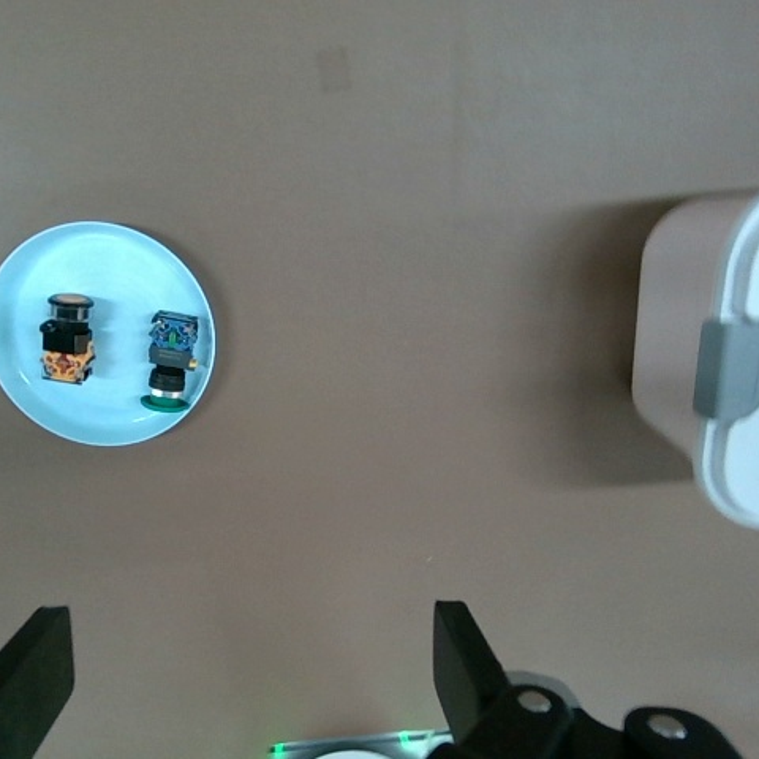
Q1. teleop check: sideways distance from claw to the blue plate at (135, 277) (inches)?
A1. left: 4.8 inches

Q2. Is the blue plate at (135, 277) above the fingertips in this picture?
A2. yes

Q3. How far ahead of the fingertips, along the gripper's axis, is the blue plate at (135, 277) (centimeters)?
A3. roughly 34.4 centimeters

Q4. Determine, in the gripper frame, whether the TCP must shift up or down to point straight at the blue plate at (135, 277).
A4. up

